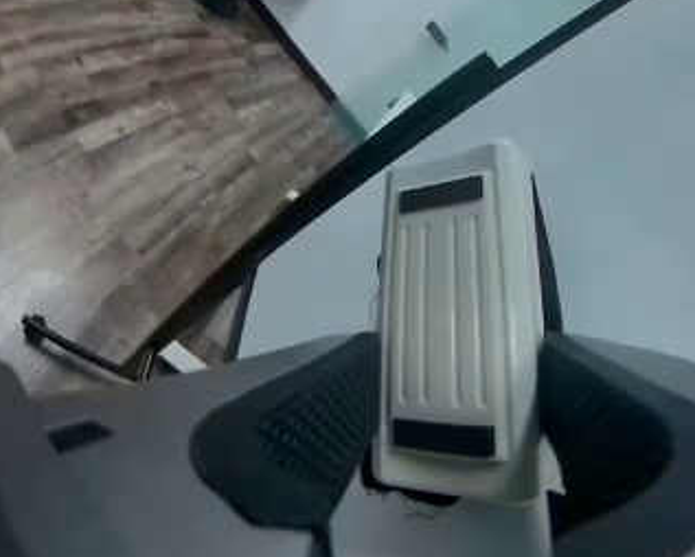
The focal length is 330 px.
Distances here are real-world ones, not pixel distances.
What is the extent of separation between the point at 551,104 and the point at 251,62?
7.354 feet

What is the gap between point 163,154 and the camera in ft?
4.27

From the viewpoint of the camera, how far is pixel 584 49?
14.4cm

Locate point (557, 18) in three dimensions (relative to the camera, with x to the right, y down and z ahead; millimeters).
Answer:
(1283, -1647, 1397)

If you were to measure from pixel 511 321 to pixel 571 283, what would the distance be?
49 mm

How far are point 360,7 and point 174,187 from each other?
1.68 m

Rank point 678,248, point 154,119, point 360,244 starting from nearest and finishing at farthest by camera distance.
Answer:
point 678,248 < point 360,244 < point 154,119

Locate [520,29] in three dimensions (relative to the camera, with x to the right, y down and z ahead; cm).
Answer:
(105.0, -159.2, 153.6)

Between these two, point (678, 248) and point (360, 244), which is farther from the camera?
point (360, 244)

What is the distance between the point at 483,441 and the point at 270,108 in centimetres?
209.9

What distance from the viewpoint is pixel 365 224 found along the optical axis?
25.2 cm

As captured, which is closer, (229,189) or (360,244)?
(360,244)

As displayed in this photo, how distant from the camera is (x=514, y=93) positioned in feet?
0.60

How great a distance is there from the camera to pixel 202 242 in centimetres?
130.8

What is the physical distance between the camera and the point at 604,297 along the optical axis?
101 mm

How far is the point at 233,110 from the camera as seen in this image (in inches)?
64.81

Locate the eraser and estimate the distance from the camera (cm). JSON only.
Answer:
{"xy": [457, 299], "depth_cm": 9.7}

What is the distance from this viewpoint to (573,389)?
2.83 inches
